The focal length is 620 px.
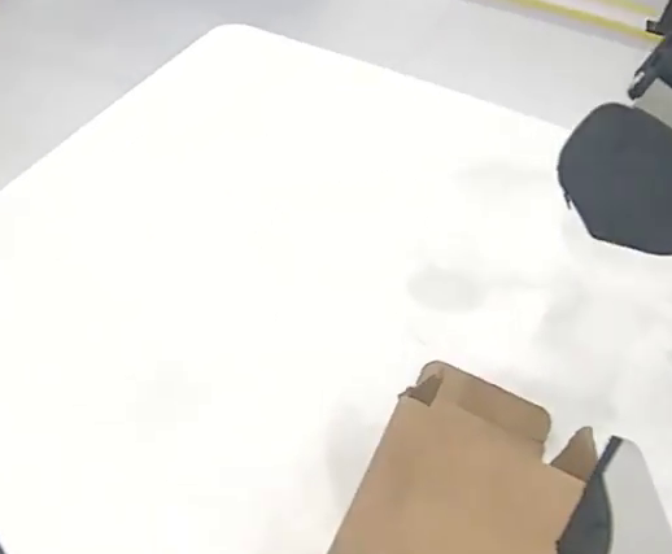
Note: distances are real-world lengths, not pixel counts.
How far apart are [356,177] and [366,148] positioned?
45 mm

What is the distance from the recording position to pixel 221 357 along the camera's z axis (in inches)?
13.73

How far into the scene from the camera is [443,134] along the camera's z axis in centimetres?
59.0

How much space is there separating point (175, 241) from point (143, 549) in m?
0.215

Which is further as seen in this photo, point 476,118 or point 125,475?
point 476,118

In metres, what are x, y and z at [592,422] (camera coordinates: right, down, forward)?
(0.151, 0.085, 0.367)

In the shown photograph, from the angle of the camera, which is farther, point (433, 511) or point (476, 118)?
point (476, 118)

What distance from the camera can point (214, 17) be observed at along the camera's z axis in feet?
7.611

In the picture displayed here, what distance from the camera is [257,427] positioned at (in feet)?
1.043

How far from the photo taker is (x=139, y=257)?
39.7cm

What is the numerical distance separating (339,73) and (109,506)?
1.594 ft

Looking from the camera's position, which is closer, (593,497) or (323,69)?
(593,497)

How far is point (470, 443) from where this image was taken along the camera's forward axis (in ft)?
0.776

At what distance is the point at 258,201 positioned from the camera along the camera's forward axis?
0.464 m

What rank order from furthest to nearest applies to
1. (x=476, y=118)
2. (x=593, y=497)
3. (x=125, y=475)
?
(x=476, y=118) → (x=125, y=475) → (x=593, y=497)

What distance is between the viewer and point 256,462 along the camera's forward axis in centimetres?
30.2

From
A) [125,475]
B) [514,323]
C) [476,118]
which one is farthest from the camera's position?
[476,118]

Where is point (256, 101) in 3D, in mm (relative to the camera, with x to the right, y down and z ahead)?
(-69, -148, 571)

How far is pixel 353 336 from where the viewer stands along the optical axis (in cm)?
38.2

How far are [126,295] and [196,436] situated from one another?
11.0 centimetres

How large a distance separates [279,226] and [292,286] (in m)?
0.061

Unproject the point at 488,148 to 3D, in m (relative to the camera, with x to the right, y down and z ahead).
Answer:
(0.132, -0.109, 0.587)

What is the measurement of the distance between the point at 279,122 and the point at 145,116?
10.9cm
